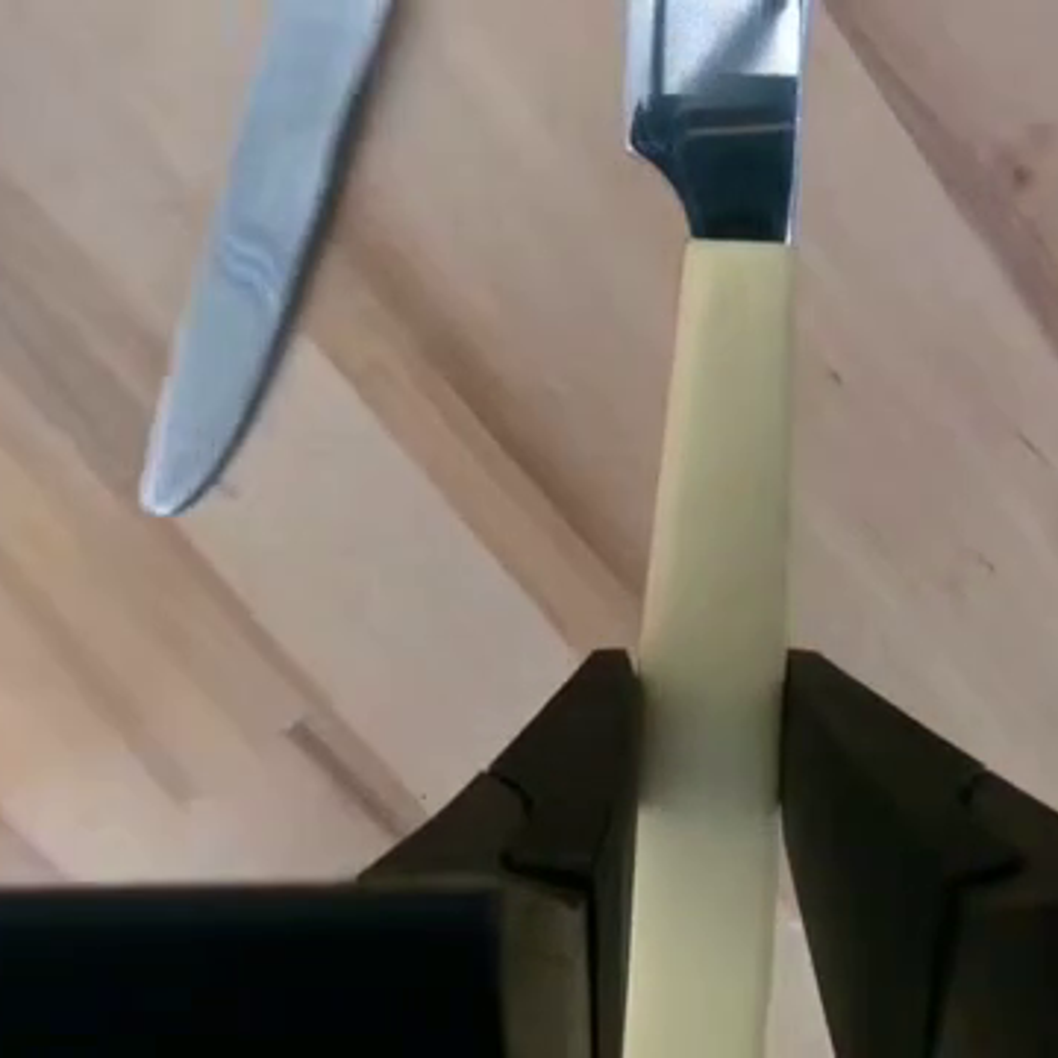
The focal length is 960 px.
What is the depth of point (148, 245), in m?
0.154
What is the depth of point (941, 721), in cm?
16.9
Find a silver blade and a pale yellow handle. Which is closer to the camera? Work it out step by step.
Silver blade: pixel (192, 454), depth ≈ 16.3 cm
Pale yellow handle: pixel (715, 627), depth ≈ 9.4 cm
Depths: 9.4 < 16.3
Answer: pale yellow handle
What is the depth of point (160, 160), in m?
0.150
